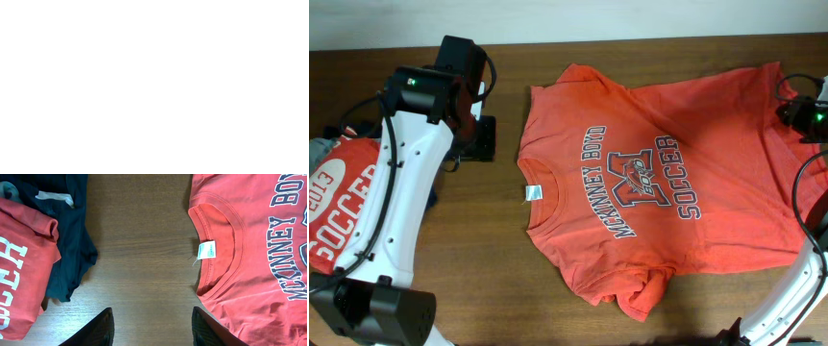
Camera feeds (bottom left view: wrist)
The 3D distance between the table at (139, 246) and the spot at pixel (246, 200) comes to 21 centimeters.
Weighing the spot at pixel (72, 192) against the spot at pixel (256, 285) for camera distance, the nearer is the spot at pixel (72, 192).
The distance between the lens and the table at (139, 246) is 31 centimeters.
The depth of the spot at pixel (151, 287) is 33 centimeters.
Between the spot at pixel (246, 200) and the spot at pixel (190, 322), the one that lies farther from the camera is the spot at pixel (190, 322).
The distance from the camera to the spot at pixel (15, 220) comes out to 22 centimeters.
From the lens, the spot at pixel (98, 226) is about 30 centimeters away.
